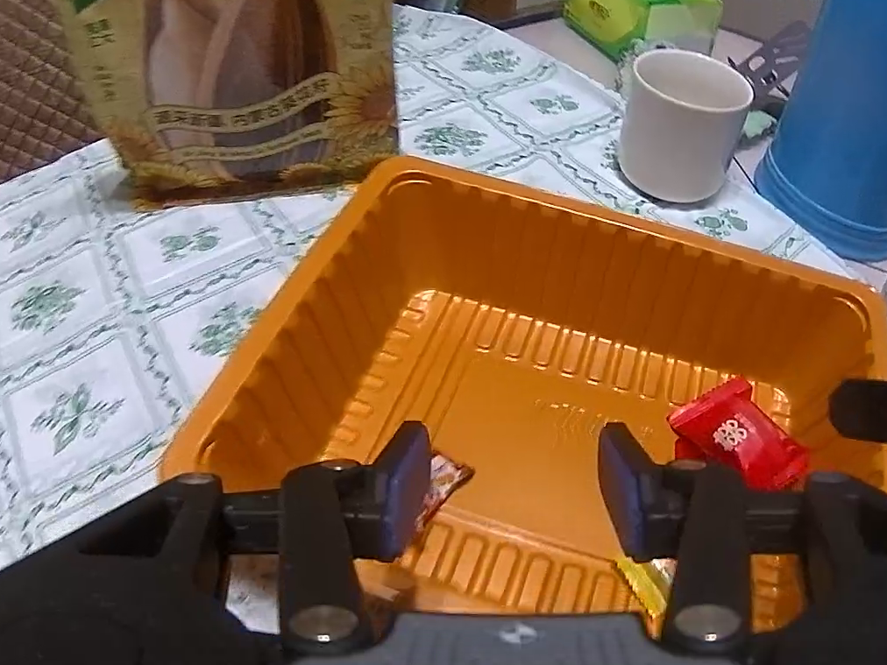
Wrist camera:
- Measure the width of the plain white mug at (679, 122) from the image. (Unit: centimetres)
- 8.1 centimetres
- Who's closer to the camera, the plain white mug at (679, 122) or the small brownish wrapped snack at (447, 483)?
- The small brownish wrapped snack
- Need depth of the tall sunflower seed bag at (228, 12) from the camera. (Unit: centimetres)
- 30.7 centimetres
- For the yellow wrapper at (644, 586) and the orange tray at (447, 214), whose distance to the camera is larger?
- The orange tray
- Straight-line distance, the tall sunflower seed bag at (228, 12) to the small brownish wrapped snack at (447, 483)? (Unit: centimetres)
- 26.5 centimetres
